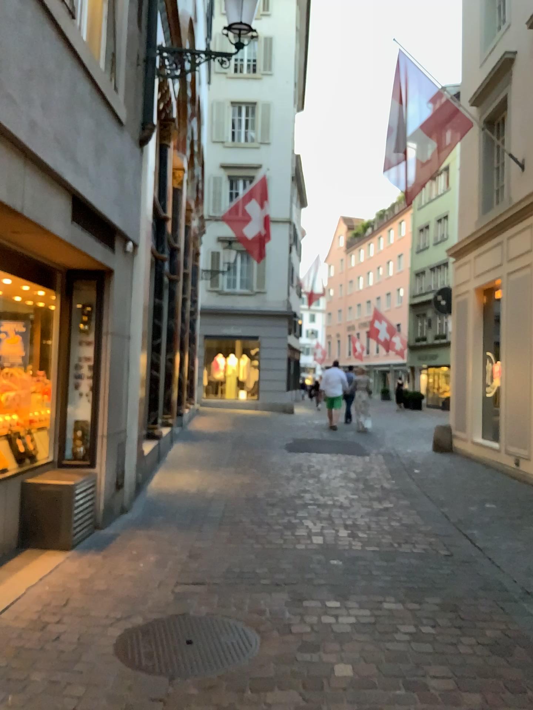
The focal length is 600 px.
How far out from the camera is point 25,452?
4562 millimetres

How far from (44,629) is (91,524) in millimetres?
1941

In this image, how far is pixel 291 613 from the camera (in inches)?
130

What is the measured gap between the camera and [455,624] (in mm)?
3209

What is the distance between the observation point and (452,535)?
4.90 meters

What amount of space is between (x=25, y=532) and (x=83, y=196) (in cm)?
248

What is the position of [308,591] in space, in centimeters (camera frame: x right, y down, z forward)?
(26, 148, 363)

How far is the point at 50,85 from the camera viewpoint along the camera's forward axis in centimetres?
351

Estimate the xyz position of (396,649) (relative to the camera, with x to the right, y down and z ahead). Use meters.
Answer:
(0.64, 1.47, 2.90)

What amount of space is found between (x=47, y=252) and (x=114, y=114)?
1.37 metres

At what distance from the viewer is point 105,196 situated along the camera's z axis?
4.66 meters

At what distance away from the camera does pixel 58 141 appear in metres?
3.66

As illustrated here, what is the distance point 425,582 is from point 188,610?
152 centimetres

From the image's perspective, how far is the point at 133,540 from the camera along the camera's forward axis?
4.57m

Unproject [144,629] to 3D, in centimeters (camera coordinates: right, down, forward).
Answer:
(-63, 147, 310)

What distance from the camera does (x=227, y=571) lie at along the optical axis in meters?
3.96
